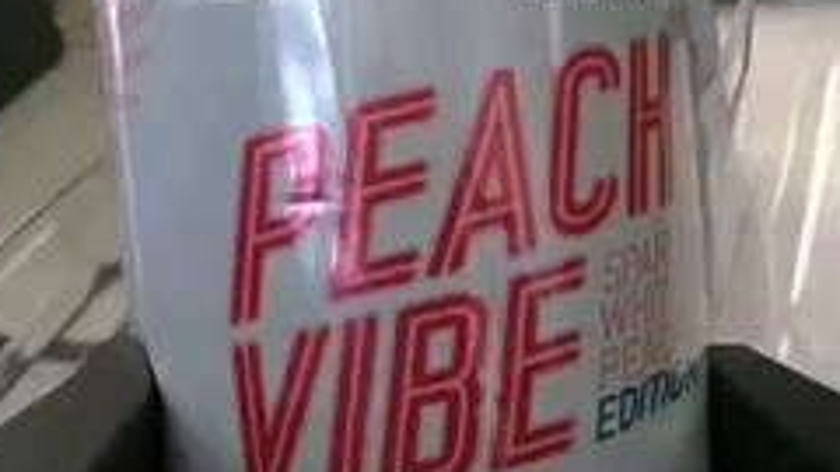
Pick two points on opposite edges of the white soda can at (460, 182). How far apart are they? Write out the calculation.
Real span ≈ 4.5 cm
Opposite edges: (132, 215), (689, 160)
Span in the image = √((689 − 132)² + (215 − 160)²) = 560 px
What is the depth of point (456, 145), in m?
0.082
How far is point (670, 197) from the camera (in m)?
0.090
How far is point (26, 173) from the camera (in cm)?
326.9
